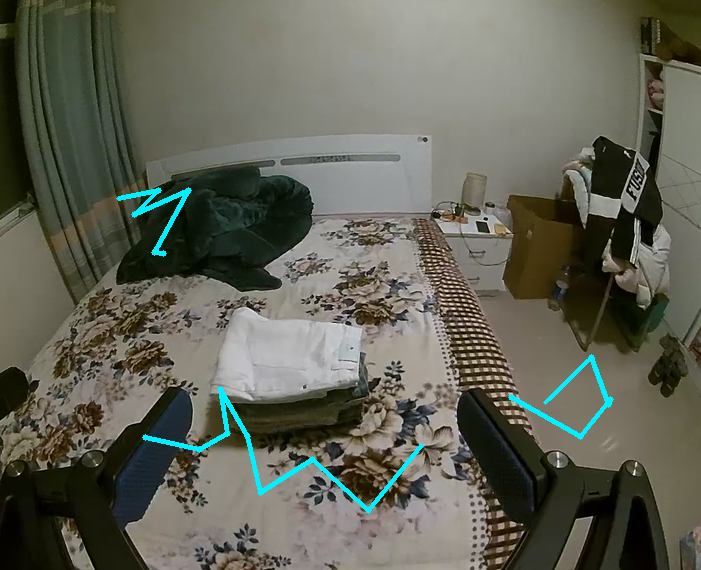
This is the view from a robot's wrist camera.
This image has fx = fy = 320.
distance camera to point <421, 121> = 6 ft
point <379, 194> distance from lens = 7 ft
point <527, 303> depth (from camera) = 7 ft
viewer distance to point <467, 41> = 5 ft
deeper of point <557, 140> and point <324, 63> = point <557, 140>
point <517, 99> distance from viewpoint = 6 ft
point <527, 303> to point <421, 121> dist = 5 ft
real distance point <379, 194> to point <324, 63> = 3 ft
